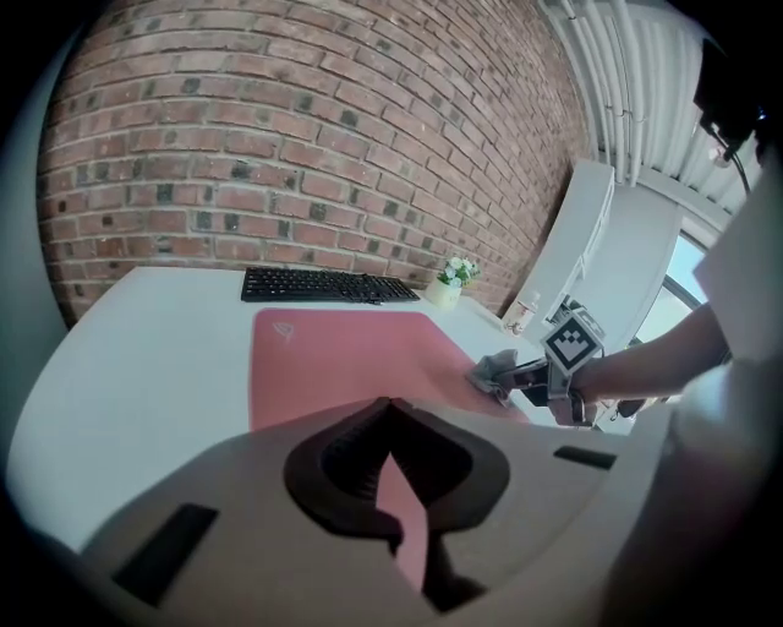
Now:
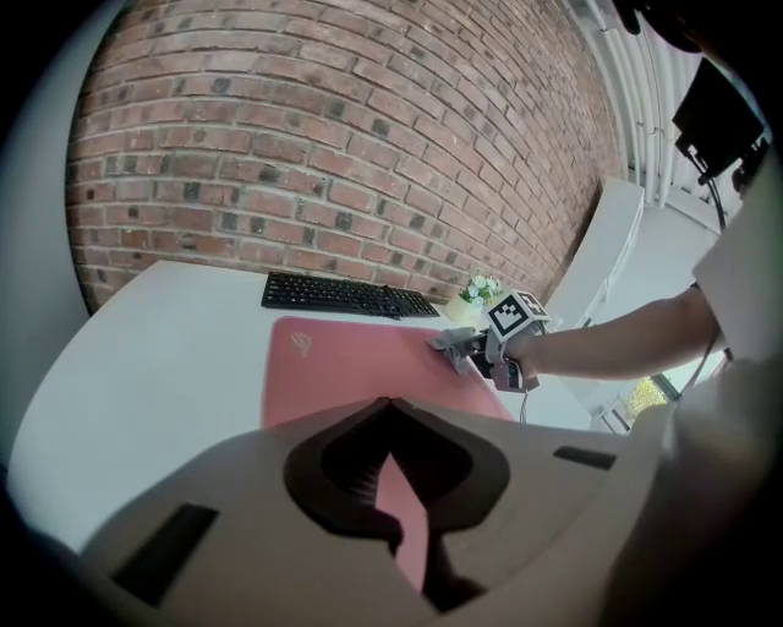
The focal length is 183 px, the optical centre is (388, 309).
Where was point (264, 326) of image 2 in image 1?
[246, 319]
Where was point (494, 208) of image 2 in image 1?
[466, 192]
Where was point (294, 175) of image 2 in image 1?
[266, 170]
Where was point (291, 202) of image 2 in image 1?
[265, 196]
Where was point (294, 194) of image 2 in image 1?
[267, 188]
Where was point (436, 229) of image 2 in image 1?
[409, 215]
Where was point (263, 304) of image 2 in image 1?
[243, 298]
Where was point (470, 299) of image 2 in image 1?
[448, 281]
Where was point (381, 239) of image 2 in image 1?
[356, 228]
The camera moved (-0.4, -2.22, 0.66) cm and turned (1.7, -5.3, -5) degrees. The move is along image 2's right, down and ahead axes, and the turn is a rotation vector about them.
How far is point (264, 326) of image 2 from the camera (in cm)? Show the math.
In image 1: (246, 319)
Lens distortion: too large to triangulate
Depth ≈ 26.8 cm
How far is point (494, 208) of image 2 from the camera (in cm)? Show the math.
In image 1: (466, 192)
Lens distortion: too large to triangulate
Depth ≈ 53.9 cm
